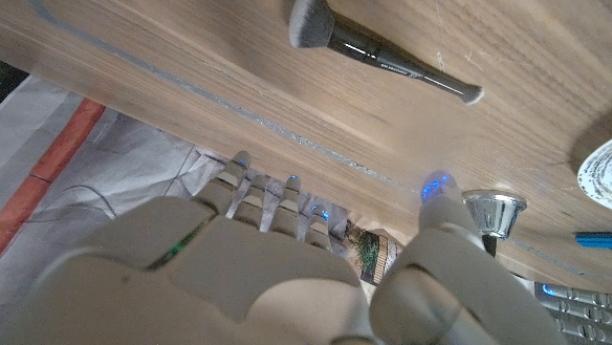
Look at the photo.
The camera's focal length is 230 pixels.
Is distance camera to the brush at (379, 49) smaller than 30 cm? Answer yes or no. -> yes
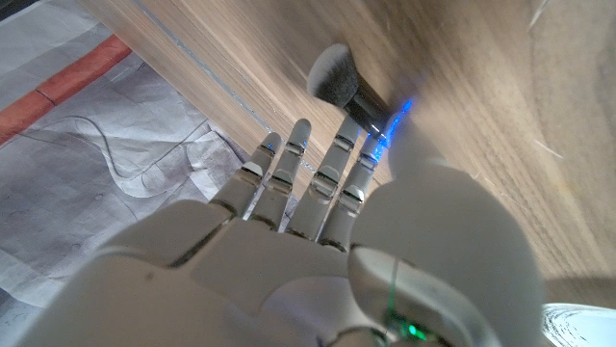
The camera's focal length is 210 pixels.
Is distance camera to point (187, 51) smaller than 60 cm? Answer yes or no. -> yes
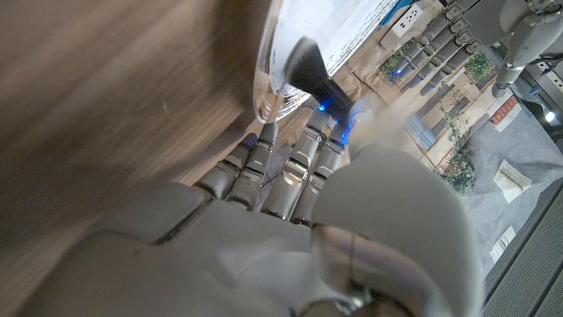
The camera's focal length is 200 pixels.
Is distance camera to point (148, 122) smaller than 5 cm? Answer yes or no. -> no
